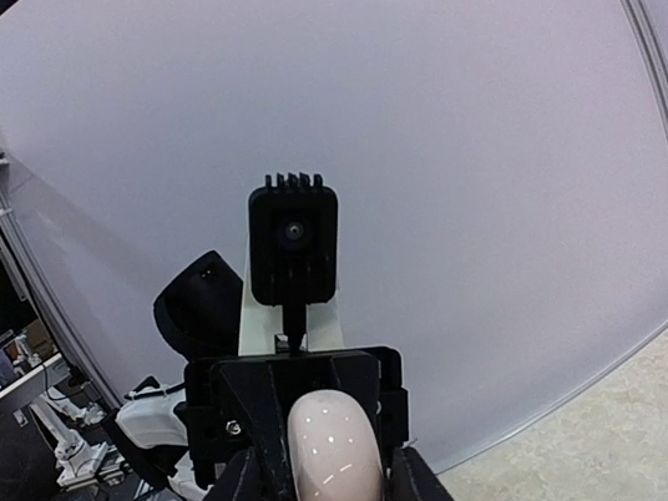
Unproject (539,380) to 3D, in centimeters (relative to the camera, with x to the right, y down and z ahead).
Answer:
(34.0, 21.4, 62.7)

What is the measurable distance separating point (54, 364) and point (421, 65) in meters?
0.830

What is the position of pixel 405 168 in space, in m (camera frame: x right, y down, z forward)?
(0.092, -0.104, 0.533)

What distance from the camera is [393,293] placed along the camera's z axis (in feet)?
1.861

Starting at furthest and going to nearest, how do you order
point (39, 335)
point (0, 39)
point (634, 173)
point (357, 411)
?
point (39, 335) > point (634, 173) > point (0, 39) > point (357, 411)

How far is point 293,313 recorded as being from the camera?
0.607 ft

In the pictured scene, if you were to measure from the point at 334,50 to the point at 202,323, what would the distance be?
1.282 feet

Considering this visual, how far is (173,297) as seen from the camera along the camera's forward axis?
24.4 centimetres

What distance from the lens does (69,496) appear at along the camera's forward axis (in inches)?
59.19

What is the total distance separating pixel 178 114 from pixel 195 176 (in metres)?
0.083

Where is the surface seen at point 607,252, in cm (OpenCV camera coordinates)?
(44.4, 0.3, 59.4)

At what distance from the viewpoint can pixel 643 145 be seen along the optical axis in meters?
0.564

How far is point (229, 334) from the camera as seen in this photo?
9.75 inches

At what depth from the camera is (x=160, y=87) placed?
0.479m

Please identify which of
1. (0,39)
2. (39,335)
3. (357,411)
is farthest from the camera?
(39,335)

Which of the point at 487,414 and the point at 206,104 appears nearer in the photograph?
the point at 206,104

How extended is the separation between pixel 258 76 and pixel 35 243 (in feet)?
1.287

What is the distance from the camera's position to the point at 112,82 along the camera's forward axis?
0.470 meters

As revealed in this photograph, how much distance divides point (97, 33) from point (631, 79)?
80.1 cm

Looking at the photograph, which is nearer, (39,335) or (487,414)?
(487,414)

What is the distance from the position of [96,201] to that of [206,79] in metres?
0.216

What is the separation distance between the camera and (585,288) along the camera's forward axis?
1.973 ft

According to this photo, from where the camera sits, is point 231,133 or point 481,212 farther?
point 481,212
